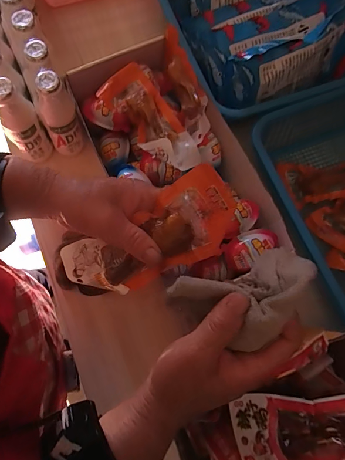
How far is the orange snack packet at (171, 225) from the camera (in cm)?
31.7
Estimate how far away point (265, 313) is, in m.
0.231
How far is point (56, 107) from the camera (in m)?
0.439
